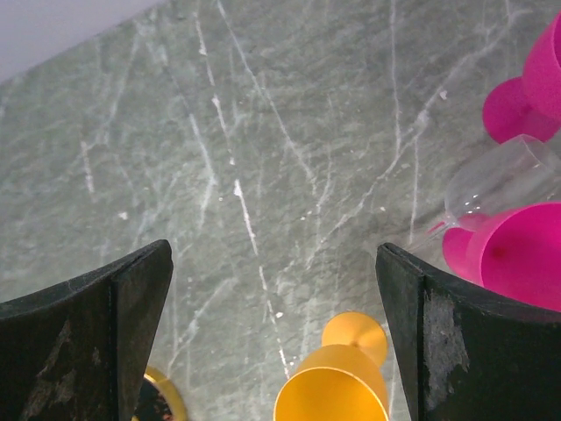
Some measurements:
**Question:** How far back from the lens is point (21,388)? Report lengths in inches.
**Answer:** 2.5 in

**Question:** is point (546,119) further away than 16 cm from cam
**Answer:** Yep

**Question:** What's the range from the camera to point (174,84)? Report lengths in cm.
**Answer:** 46.6 cm

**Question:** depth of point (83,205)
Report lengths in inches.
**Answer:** 19.8 in

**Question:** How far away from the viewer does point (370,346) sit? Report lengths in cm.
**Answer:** 38.8 cm

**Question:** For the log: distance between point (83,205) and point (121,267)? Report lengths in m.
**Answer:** 0.470 m

